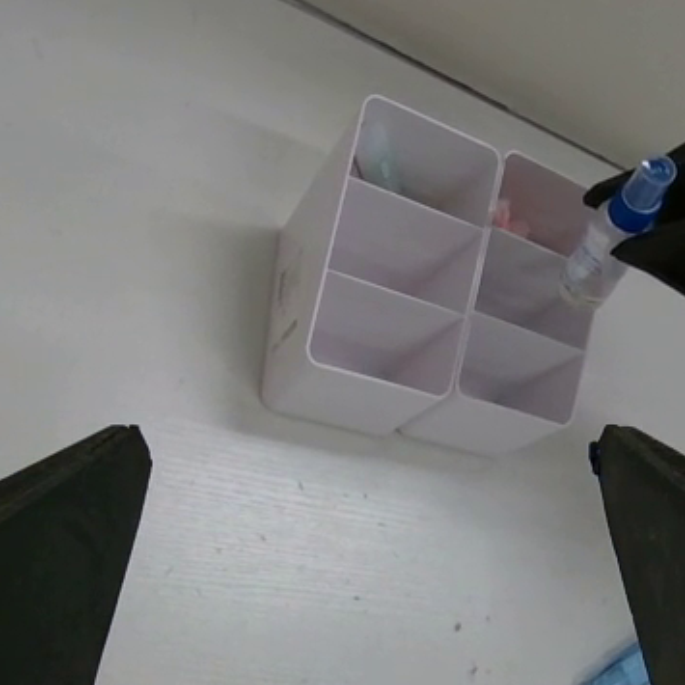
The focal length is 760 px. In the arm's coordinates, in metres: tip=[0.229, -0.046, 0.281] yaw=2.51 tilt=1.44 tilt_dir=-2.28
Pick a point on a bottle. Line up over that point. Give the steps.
Bottle: at (591, 271)
Spot straight below the gripper: (101, 649)
Offset right in the image: about 0.193 m
Offset up in the image: about 0.186 m
Image right, in the arm's axes = (cos(yaw), sin(yaw)) = (cos(2.51), sin(2.51)) = (-0.807, 0.590)
Image up, in the arm's axes = (-sin(yaw), cos(yaw)) = (-0.590, -0.807)
Move = offset right * image right + offset up * image up = 0.193 * (-0.807, 0.590) + 0.186 * (-0.590, -0.807) = (-0.265, -0.036) m
New position = tip + move = (0.229, -0.046) + (-0.265, -0.036) = (-0.036, -0.082) m
Distance to move = sqrt((-0.265)^2 + (-0.036)^2) = 0.267 m
Lined up to begin with (within 0.02 m)? 0.267 >= 0.02, so no
